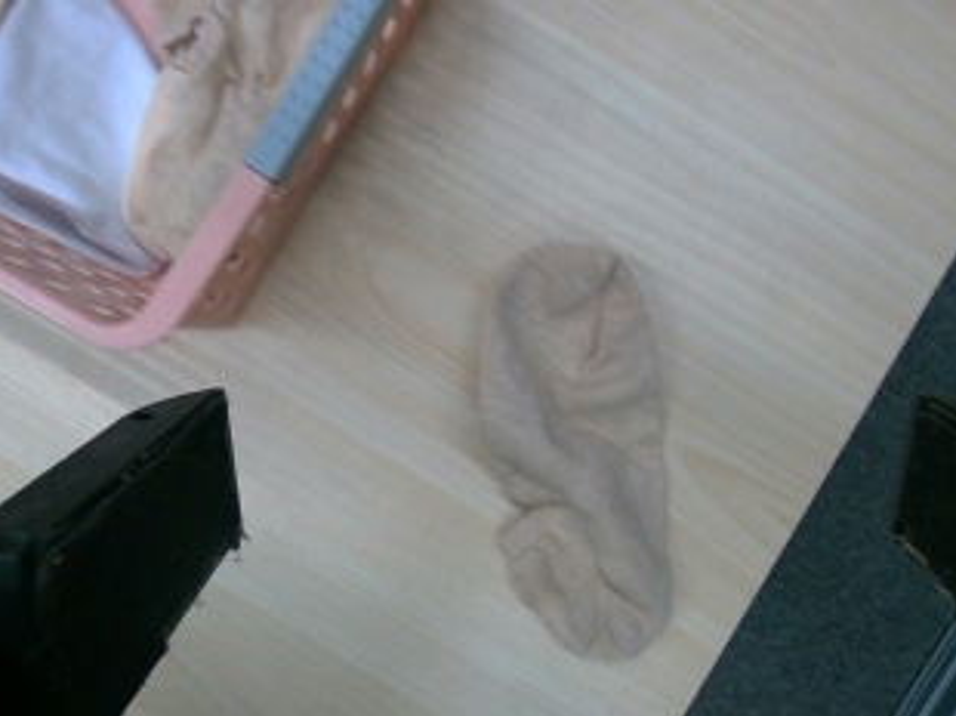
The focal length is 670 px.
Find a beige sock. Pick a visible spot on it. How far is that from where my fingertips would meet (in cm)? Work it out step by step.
Where the fingertips would meet: at (554, 409), depth ≈ 11.2 cm
Beige sock: at (575, 442), depth ≈ 27.7 cm
Forward = object depth − fingertip depth = 27.7 − 11.2 = 16.5 cm
Right of the fingertips ≈ 2.2 cm
Down from the fingertips ≈ 2.4 cm
Distance = √(forward² + right² + down²) = √(16.5² + 2.2² + 2.4²) = 16.8 cm
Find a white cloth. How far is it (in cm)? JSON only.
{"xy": [50, 118], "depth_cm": 24.5}
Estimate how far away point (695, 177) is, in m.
0.279
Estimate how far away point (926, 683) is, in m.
0.978
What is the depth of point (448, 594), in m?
0.277
